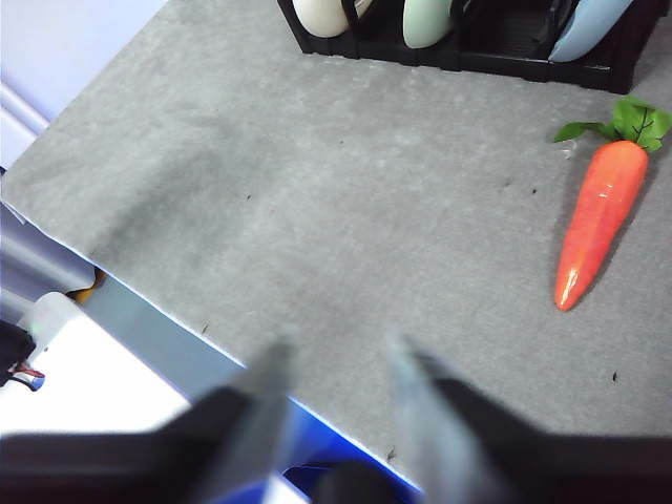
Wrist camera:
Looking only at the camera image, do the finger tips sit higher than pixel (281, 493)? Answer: Yes
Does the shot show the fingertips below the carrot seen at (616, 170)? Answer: Yes
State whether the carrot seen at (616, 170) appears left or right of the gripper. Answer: Right
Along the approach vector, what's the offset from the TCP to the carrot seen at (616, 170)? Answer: 24 centimetres
